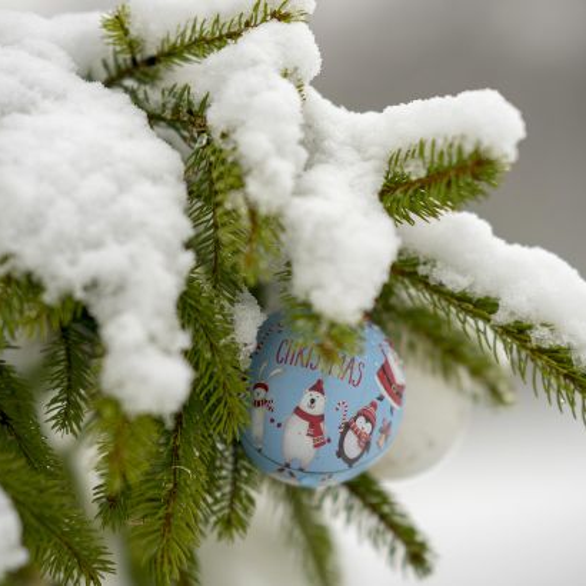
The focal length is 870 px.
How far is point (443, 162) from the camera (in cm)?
33.7
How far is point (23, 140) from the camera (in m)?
0.340
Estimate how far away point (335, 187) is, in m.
0.346
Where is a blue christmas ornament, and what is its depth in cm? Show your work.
Pixel: (320, 406)
Edges: (243, 432), (403, 379)
Size in the image = √((403 - 243)² + (432 - 379)²) = 169 px
Real size ≈ 7.5 cm
Depth = focal length × real size / size in the image = 870 × 7.5 / 169 = 38.6 cm
